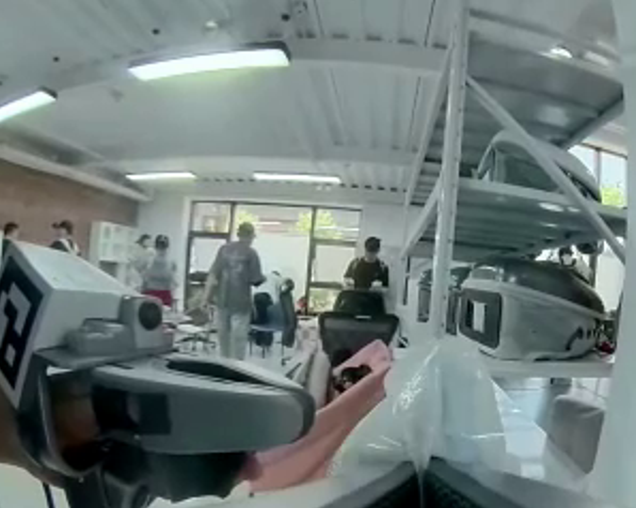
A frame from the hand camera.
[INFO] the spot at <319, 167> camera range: 13.5 feet.
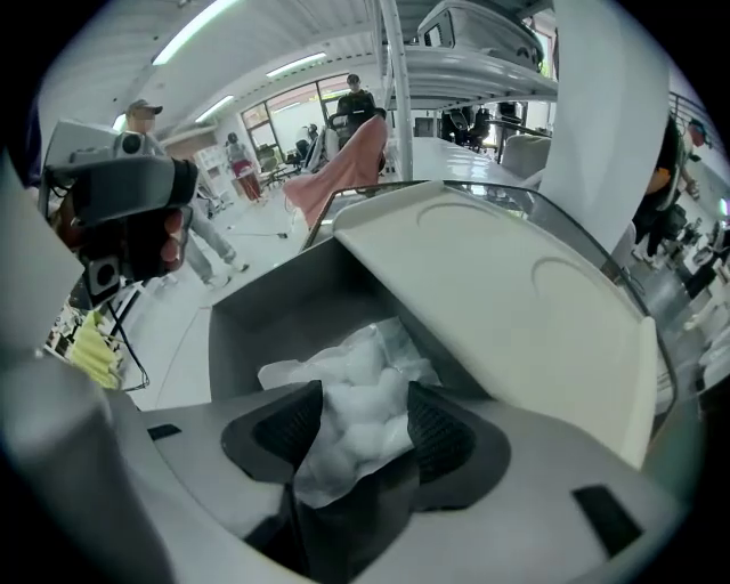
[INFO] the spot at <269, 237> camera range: 5.5 feet.
